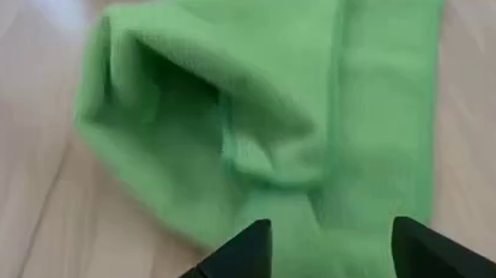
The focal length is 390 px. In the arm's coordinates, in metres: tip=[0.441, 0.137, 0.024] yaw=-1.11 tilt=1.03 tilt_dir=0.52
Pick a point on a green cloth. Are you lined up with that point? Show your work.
Green cloth: at (253, 113)
Where the gripper would land if lowered straight down: (332, 269)
Error right in the picture ≈ -0.027 m
Error up in the picture ≈ 0.057 m
Picture right, in the arm's axes = (cos(yaw), sin(yaw)) = (cos(-1.11), sin(-1.11)) = (0.445, -0.896)
Picture up, in the arm's axes = (-sin(yaw), cos(yaw)) = (0.896, 0.445)
Move = error right * picture right + error up * picture up = -0.027 * (0.445, -0.896) + 0.057 * (0.896, 0.445) = (0.039, 0.050) m
Target = tip + move = (0.441, 0.137) + (0.039, 0.050) = (0.480, 0.187) m
Length of the move = sqrt(0.039^2 + 0.050^2) = 0.063 m
Lined up (within 0.02 m)? 0.063 >= 0.02, so no
